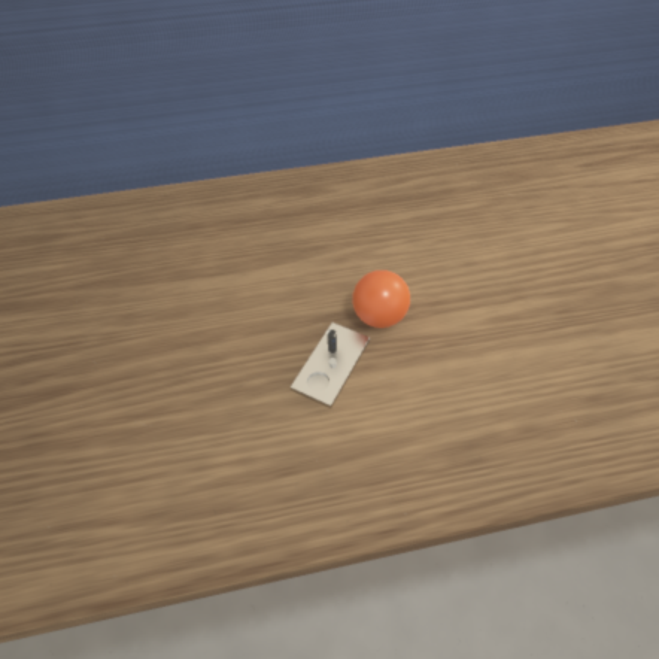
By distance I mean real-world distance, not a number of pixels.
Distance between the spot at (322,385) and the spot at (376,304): 0.106 metres
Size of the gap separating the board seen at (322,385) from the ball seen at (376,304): 0.013 metres
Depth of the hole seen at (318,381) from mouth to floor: 0.006 metres
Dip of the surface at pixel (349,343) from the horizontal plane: 0°
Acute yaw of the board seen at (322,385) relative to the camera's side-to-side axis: 62°
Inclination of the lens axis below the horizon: 54°
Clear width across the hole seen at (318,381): 0.025 metres
